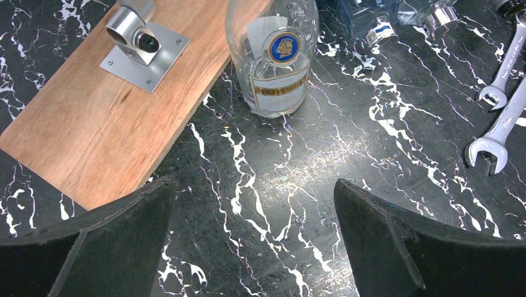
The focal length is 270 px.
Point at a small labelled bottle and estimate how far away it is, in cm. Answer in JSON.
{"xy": [273, 26], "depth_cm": 21.7}
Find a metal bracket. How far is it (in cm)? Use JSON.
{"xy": [143, 55], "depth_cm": 36.2}
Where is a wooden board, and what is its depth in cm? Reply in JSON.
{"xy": [93, 132], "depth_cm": 36.2}
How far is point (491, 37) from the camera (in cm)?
37.1
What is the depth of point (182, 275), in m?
0.313
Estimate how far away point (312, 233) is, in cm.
31.5
